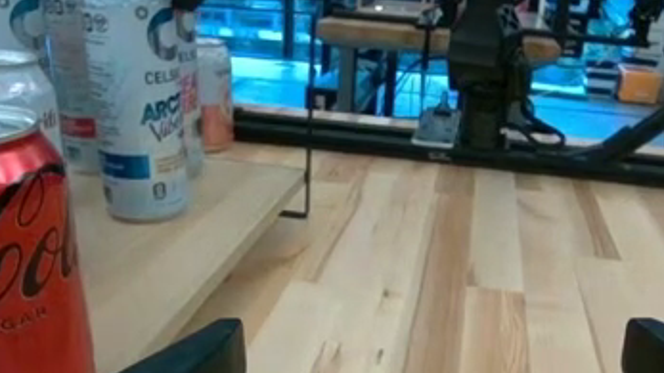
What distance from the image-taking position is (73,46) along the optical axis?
1.330 ft

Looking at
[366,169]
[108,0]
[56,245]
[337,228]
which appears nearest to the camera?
[56,245]

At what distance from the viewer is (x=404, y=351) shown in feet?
1.27

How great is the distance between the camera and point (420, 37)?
2.18m

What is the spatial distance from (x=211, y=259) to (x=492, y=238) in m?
0.27

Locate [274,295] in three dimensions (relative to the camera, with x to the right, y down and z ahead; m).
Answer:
(-0.041, 0.079, 0.448)

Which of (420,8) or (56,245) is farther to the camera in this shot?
(420,8)

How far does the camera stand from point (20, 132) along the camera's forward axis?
0.721ft

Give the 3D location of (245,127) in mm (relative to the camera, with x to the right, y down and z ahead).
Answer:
(-106, -73, 797)

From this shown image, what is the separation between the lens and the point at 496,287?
470mm

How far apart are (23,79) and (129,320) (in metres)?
0.13

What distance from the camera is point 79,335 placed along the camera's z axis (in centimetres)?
24.7

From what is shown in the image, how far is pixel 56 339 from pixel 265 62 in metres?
4.36

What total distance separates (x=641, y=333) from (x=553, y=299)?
0.38 metres

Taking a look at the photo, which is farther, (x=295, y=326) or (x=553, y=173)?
(x=553, y=173)

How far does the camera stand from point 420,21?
88.66 inches

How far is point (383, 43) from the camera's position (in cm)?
217.8

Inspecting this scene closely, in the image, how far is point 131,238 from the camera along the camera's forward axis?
1.393ft

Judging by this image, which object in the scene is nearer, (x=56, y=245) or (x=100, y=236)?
(x=56, y=245)

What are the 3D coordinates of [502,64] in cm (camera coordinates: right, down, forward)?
(18.9, -13.4, 68.4)

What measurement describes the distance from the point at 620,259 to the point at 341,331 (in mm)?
283

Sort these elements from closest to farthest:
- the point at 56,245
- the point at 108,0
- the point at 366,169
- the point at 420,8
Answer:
1. the point at 56,245
2. the point at 108,0
3. the point at 366,169
4. the point at 420,8

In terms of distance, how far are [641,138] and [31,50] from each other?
25.33 inches
